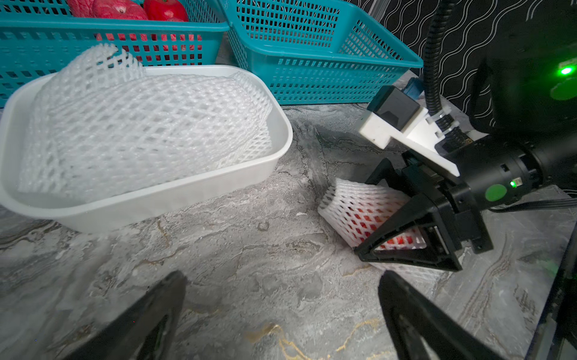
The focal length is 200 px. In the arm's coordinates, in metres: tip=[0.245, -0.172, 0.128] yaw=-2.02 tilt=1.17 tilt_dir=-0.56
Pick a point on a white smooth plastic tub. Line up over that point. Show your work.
White smooth plastic tub: at (103, 215)
Where the gripper would land: (251, 315)
Gap right in the image ≈ -0.126 m
Gap up in the image ≈ 0.052 m
Image right, in the arm's axes = (cos(yaw), sin(yaw)) = (cos(-2.02), sin(-2.02)) = (-0.434, -0.901)
Image up, in the arm's axes = (-sin(yaw), cos(yaw)) = (0.901, -0.434)
Move = gap right × image right + gap up × image up = -0.126 × (-0.434, -0.901) + 0.052 × (0.901, -0.434) = (0.102, 0.091) m
Target = tip + move = (0.245, -0.172) + (0.102, 0.091) = (0.347, -0.081) m
Distance to move = √(0.102² + 0.091²) = 0.137 m
Lined up already (within 0.02 m)? 0.137 ≥ 0.02, so no
